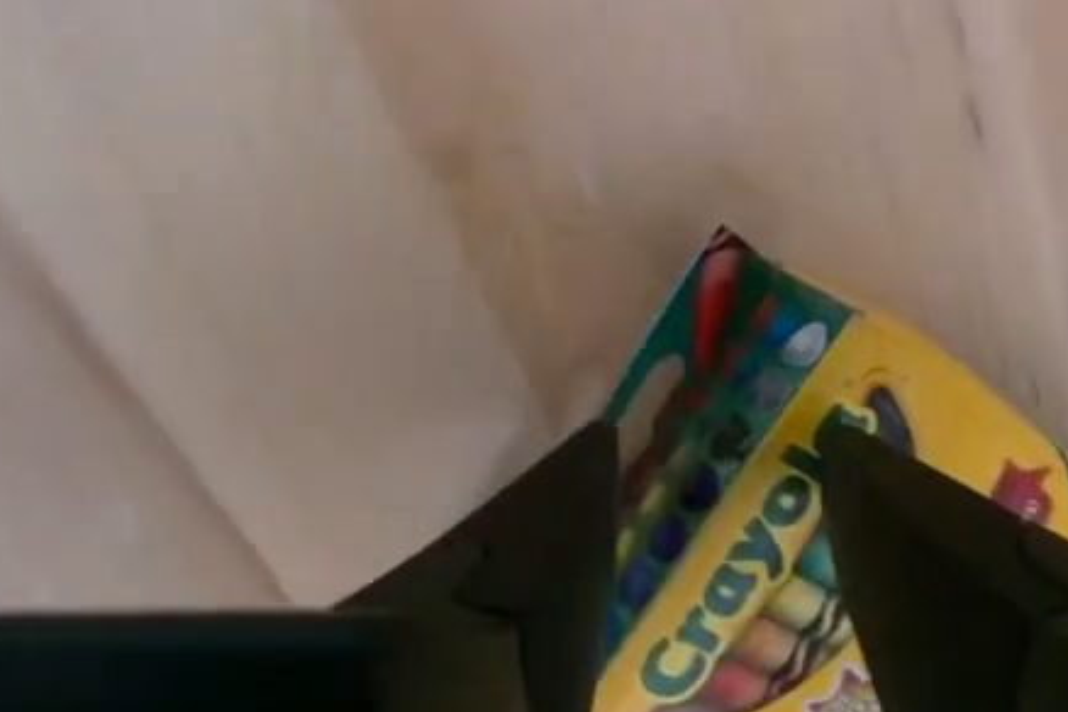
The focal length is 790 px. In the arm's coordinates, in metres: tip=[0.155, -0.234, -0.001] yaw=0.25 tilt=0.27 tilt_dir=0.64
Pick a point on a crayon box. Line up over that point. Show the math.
Crayon box: at (788, 510)
Where the gripper would land: (725, 464)
Error right in the image ≈ 0.001 m
Error up in the image ≈ 0.002 m
Image right, in the arm's axes = (cos(yaw), sin(yaw)) = (cos(0.25), sin(0.25)) = (0.969, 0.247)
Image up, in the arm's axes = (-sin(yaw), cos(yaw)) = (-0.247, 0.969)
Move = error right · image right + error up · image up = 0.001 · (0.969, 0.247) + 0.002 · (-0.247, 0.969) = (0.000, 0.002) m
Target = tip + move = (0.155, -0.234) + (0.000, 0.002) = (0.155, -0.232) m
Length of the move = √(0.000² + 0.002²) = 0.002 m
Lined up before the move (within 0.02 m)? 0.002 < 0.02, so yes
